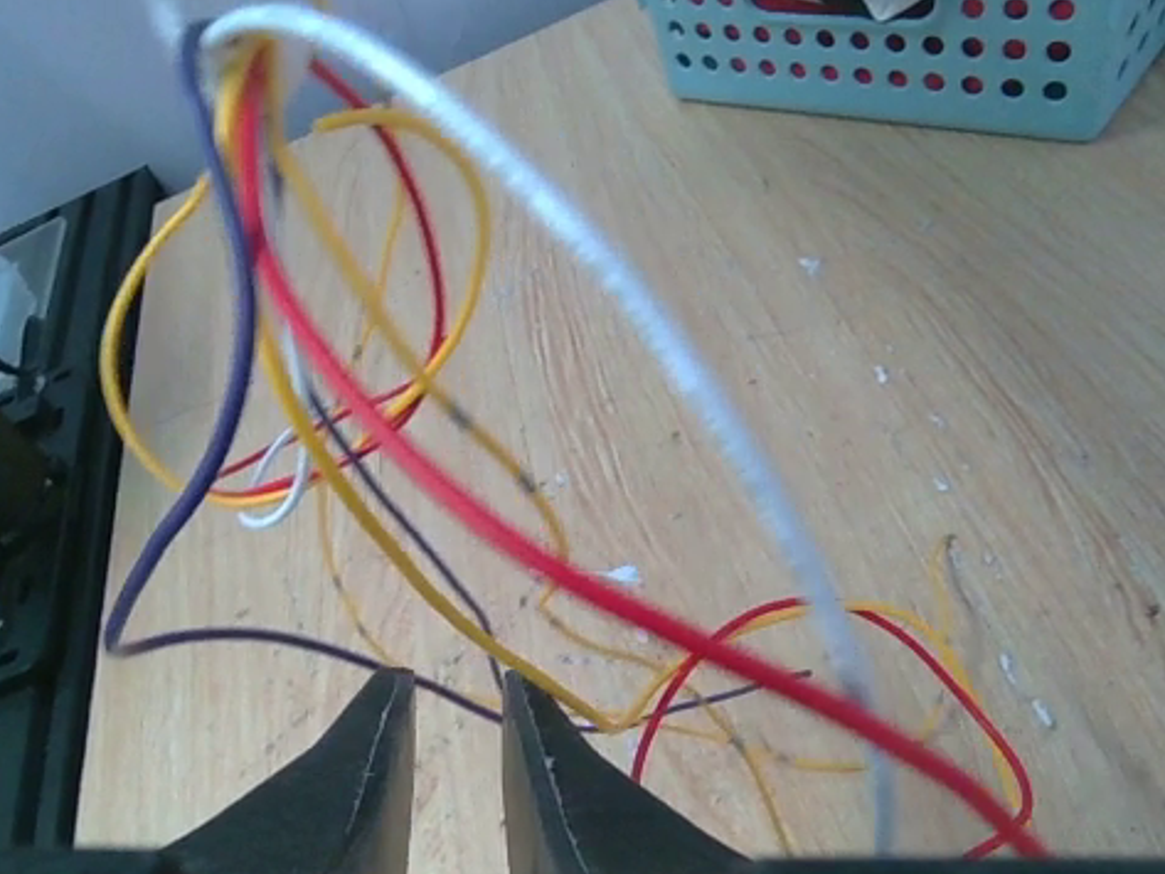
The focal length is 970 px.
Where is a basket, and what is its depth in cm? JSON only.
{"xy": [998, 55], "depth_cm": 34.8}
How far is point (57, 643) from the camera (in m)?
0.392
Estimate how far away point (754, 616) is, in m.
0.292
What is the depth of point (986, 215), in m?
0.354
